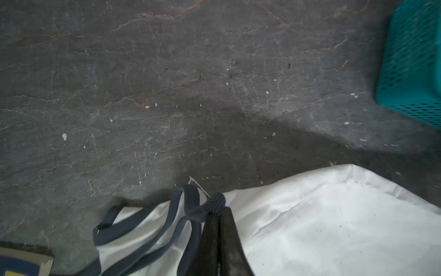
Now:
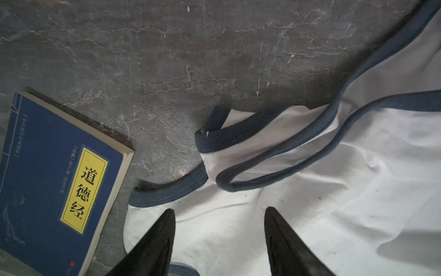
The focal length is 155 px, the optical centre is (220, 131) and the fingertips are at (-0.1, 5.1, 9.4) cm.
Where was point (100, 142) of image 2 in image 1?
[20, 261]
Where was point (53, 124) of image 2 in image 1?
out of view
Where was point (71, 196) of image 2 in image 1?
out of view
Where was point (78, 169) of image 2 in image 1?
out of view
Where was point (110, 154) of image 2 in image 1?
[28, 269]
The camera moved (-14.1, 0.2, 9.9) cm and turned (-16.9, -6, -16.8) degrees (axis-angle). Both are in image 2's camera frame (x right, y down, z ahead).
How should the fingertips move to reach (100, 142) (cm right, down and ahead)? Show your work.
Same point in image 1: (20, 261)
Lens distortion: small
Corrected for the turn = (20, 261) rotated by (16.9, 6, 16.8) degrees = (61, 144)
Shift in x = 61 - 100 = -39 px
Pixels from centre = 61 - 220 = -159 px
Depth = (focal length * move right - pixels from centre * move ahead) / shift = (155 * (-14.1) - (-159) * 9.9) / (-39) = (-2185.5 - (-1574.1)) / (-39) = -611.4 / (-39) = 15.7 cm
Right of the camera: about -12.2 cm
Down from the camera: about 1.0 cm
From the fingertips = (right, down, depth) - fingertips = (-12.2, 1.0, 15.7) - (-0.1, 5.1, 9.4) = (-12.1, -4.1, 6.3) cm
Between the fingers? no
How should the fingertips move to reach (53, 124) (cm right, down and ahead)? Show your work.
Same point in image 1: out of view, so can't triangulate
Estimated depth: about 16.0 cm
Right of the camera = (x - centre x) * depth / focal length = (53 - 220) * 16.0 / 155 = -17.2 cm
Down from the camera = (y - centre y) * depth / focal length = (124 - 131) * 16.0 / 155 = -0.7 cm
From the fingertips = (right, down, depth) - fingertips = (-17.2, -0.7, 16.0) - (-0.1, 5.1, 9.4) = (-17.1, -5.8, 6.6) cm
Between the fingers? no
